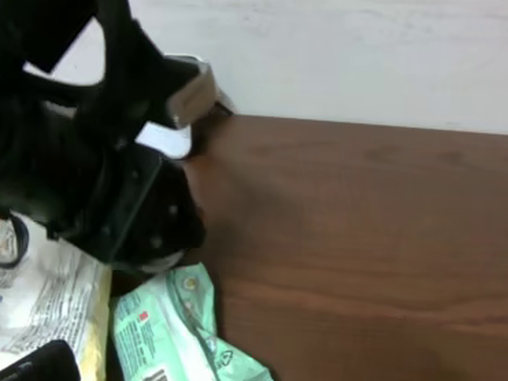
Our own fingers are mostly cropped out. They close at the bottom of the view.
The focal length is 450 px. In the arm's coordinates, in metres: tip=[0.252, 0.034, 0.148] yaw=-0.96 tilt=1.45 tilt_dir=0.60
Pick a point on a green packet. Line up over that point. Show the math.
Green packet: at (180, 361)
Where the gripper would land: below the picture
Error right in the picture: about -0.057 m
Error up in the picture: about 0.098 m
Picture right, in the arm's axes = (cos(yaw), sin(yaw)) = (cos(-0.96), sin(-0.96)) = (0.574, -0.819)
Picture up, in the arm's axes = (-sin(yaw), cos(yaw)) = (0.819, 0.574)
Move = error right * picture right + error up * picture up = -0.057 * (0.574, -0.819) + 0.098 * (0.819, 0.574) = (0.048, 0.103) m
Target = tip + move = (0.252, 0.034) + (0.048, 0.103) = (0.300, 0.137) m
Length of the move = sqrt(0.048^2 + 0.103^2) = 0.114 m
Already lined up (within 0.02 m)? 0.114 >= 0.02, so no
